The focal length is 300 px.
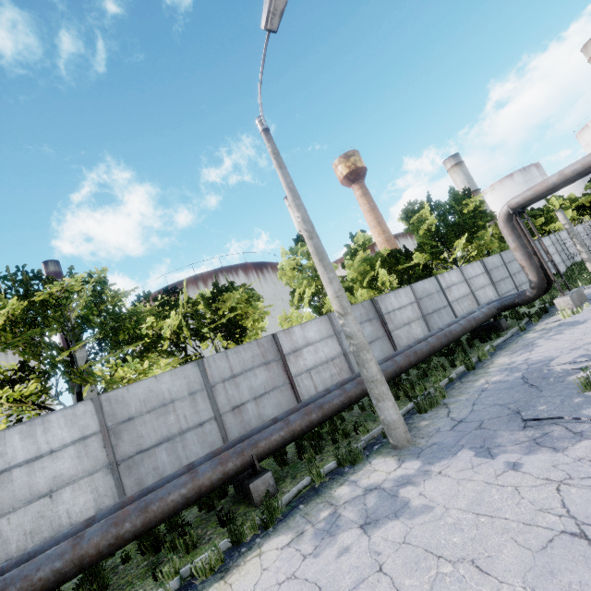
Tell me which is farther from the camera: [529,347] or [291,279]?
[291,279]

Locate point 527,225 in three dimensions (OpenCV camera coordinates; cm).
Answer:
(2500, -751, 3181)

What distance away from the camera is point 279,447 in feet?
23.4

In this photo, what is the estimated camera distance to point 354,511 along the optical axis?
4941 mm

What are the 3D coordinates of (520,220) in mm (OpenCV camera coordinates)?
(10088, -3377, 13258)

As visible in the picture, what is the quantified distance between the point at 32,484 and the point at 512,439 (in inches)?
411

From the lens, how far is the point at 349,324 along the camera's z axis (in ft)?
22.7

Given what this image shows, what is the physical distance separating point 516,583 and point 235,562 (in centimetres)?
408

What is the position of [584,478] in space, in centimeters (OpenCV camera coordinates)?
(361, 228, 368)

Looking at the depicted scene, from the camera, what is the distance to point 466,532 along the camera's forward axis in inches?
142

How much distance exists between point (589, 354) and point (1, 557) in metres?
14.3

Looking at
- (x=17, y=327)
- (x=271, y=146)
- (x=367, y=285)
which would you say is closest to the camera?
(x=271, y=146)

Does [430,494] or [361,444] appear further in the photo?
[361,444]

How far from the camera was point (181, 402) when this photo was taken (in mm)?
9055

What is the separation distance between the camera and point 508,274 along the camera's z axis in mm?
22078

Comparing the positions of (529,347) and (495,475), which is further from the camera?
(529,347)

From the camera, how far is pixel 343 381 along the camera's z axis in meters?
9.85

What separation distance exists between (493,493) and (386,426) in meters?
2.62

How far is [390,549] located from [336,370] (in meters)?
8.38

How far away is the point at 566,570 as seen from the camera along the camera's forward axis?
275 centimetres

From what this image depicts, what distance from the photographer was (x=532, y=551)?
10.0 ft

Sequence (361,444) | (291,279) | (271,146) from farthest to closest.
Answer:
(291,279) → (271,146) → (361,444)

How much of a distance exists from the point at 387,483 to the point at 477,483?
60.8 inches
